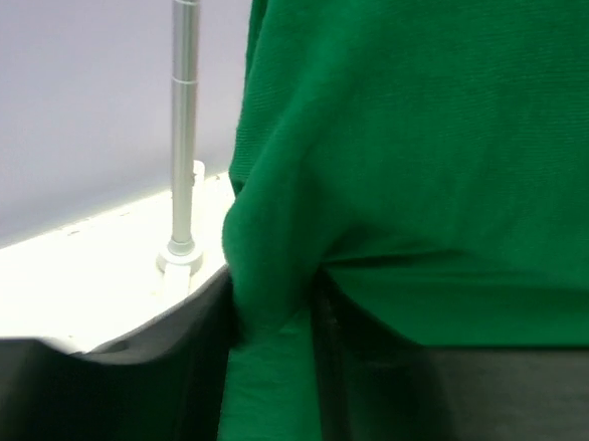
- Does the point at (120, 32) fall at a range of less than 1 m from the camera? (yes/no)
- Yes
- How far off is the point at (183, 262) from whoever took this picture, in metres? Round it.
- About 0.49 m
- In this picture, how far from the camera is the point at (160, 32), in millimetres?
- About 499 mm
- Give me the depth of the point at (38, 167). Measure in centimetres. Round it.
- About 50 cm
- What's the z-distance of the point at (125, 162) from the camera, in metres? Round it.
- About 0.58 m
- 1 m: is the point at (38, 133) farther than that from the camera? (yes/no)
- No
